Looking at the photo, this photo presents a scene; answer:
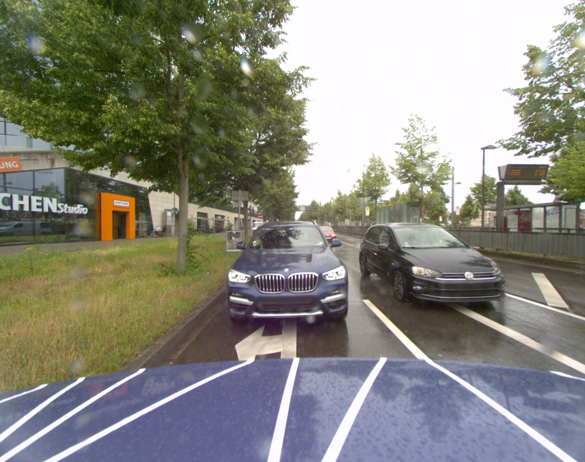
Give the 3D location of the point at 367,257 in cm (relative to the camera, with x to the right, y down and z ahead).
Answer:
(201, 72, 690)

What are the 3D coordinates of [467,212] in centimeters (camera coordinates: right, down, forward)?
(3179, -341, 4618)

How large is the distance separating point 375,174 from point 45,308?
24912 mm

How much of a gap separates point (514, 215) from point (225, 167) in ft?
88.5

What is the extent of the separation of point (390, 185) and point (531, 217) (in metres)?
12.0

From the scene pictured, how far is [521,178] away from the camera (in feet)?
32.7

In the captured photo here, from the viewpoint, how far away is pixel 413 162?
52.9 feet

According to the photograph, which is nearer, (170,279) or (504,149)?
(170,279)

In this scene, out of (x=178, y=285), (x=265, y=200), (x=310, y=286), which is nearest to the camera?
(x=310, y=286)

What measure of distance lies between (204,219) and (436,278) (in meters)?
43.4

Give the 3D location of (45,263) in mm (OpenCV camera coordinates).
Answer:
(-8257, 1093, 8770)

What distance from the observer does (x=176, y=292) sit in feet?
18.2

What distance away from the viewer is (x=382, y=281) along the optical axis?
5.92 m

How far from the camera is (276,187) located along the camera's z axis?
110 ft

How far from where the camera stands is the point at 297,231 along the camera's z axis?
5.45 m

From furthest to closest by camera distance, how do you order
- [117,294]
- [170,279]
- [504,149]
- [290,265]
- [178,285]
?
[504,149]
[170,279]
[178,285]
[117,294]
[290,265]

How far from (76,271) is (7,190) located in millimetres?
12934

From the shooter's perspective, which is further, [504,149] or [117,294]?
[504,149]

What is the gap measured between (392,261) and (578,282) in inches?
211

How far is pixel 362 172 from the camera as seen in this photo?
87.8 ft

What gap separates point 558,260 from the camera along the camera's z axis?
25.5 ft

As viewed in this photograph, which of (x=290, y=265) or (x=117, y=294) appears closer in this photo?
(x=290, y=265)

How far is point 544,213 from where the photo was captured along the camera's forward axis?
2071 cm
